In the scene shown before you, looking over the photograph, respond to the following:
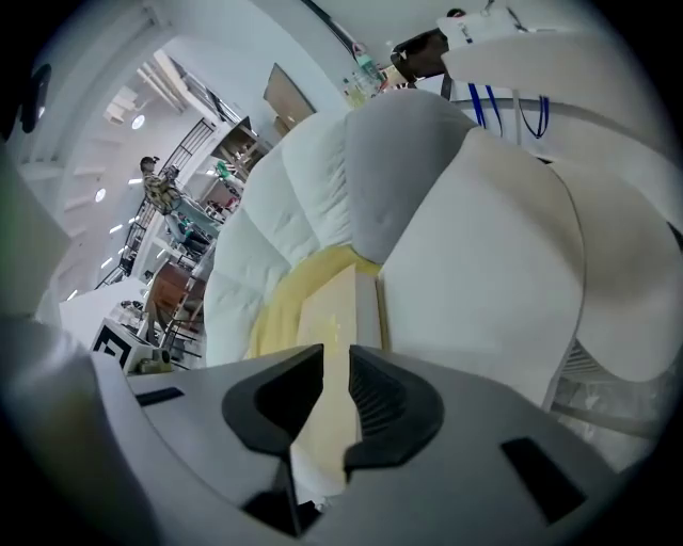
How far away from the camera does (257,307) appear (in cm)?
48.6

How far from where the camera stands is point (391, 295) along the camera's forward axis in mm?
205

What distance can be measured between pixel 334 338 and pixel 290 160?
1.528 ft

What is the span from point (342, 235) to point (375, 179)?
0.175 m

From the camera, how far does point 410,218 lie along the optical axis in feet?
0.699

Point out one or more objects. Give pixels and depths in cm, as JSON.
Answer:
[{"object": "book", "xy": [332, 321], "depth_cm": 18.8}]

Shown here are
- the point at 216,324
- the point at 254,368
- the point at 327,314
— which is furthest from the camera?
the point at 216,324

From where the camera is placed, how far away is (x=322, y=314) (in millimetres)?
218

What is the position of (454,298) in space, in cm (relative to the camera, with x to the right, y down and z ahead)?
(10.6, 2.8, 13.1)

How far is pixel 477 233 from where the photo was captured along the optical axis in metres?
0.117

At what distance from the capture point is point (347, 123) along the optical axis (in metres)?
0.281

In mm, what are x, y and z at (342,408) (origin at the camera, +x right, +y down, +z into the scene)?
(2, 125, 117)

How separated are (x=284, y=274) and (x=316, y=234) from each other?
0.578 feet

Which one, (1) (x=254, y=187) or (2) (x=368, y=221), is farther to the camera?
(1) (x=254, y=187)

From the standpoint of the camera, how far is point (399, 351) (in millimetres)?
161

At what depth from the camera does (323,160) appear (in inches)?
13.12

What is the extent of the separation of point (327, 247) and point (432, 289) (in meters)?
0.319
